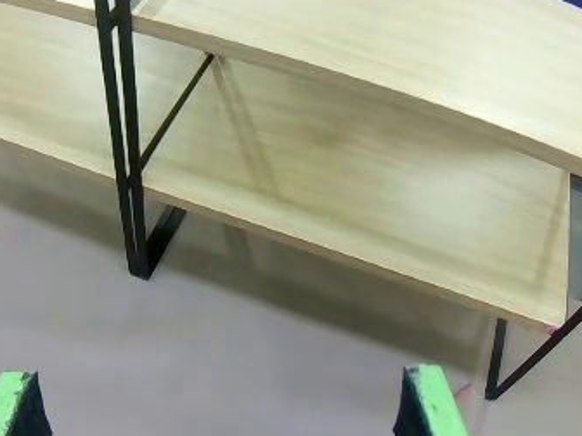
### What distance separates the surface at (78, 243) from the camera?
67.0 cm

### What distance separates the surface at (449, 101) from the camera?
37.4 cm

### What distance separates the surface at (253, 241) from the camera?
70.5 cm

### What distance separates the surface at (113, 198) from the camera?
71.0 cm

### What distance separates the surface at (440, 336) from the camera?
66.7 cm

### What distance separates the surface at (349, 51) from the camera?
38.9 cm

